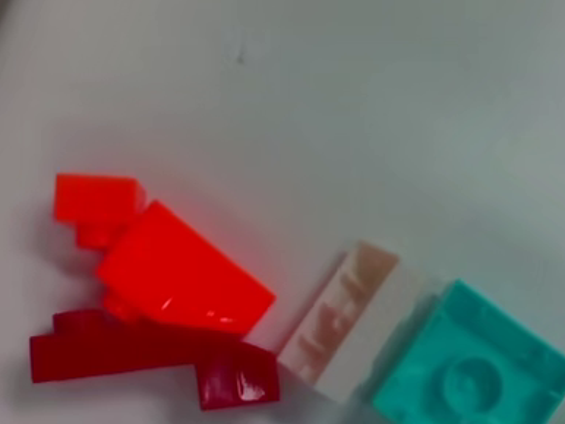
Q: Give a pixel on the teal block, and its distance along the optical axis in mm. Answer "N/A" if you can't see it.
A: <477, 385>, 181 mm
